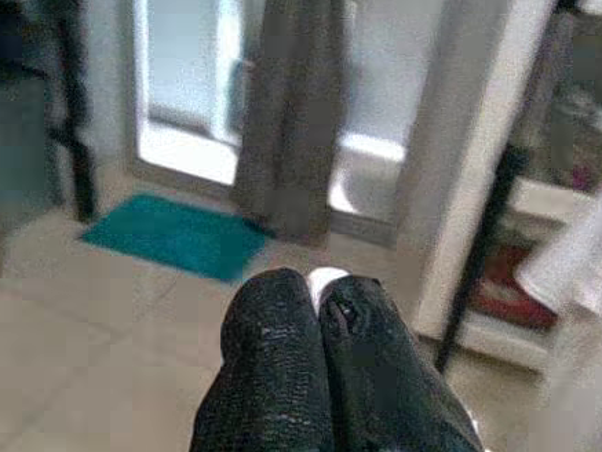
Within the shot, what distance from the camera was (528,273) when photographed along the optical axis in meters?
0.729

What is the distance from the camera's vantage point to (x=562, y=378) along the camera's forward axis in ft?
2.383

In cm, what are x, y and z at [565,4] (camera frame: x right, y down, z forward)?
(21.4, -17.9, 47.4)

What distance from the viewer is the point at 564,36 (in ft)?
1.582

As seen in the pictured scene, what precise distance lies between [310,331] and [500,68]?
104.4cm

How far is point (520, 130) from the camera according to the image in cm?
53.3

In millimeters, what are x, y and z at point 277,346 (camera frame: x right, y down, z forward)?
(-3, 15, 67)

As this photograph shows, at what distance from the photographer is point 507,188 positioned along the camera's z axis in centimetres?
55.0

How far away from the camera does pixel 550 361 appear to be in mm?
778

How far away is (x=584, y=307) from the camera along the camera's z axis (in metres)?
0.688

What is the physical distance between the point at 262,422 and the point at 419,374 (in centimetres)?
2.2

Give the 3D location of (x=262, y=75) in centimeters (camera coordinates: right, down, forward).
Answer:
(-9.5, -36.5, 137.8)

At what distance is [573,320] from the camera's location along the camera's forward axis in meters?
0.719

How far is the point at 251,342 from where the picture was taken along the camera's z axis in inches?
2.69
